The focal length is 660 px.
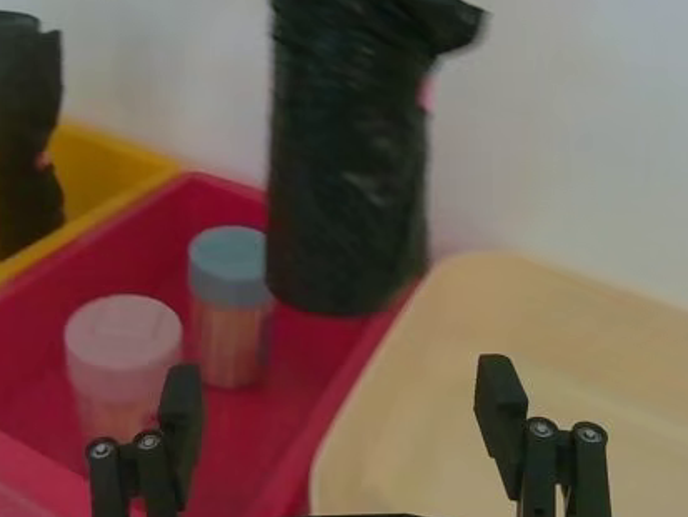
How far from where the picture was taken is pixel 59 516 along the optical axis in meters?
0.225

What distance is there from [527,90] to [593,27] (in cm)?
4.8

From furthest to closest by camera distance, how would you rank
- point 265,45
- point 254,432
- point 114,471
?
point 265,45, point 254,432, point 114,471

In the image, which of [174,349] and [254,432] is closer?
[174,349]

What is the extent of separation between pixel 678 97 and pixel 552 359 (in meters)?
0.170

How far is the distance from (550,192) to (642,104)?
0.072m

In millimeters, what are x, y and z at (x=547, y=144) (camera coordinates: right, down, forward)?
(118, -67, 384)

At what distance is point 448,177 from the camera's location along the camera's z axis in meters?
0.422

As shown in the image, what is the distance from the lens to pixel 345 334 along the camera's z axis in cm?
40.6

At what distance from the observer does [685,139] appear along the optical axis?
35.0cm

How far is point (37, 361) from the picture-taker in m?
0.352

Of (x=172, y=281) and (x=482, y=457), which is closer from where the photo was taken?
(x=482, y=457)

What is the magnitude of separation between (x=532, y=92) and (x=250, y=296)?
19.5 cm

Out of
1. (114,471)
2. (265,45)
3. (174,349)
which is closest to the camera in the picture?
(114,471)

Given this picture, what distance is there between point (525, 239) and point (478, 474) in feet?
0.490

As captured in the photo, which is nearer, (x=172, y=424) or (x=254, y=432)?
(x=172, y=424)

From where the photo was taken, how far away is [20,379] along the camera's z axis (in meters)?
0.342

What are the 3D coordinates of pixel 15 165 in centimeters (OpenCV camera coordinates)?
(-20.5, -5.8, 39.5)

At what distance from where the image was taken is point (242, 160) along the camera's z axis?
1.555ft

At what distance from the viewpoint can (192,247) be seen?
1.117 ft

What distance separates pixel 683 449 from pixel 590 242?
0.126 metres

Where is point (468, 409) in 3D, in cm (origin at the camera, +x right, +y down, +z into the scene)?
(7.2, 8.7, 38.5)

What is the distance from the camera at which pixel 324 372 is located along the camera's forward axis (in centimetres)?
39.3
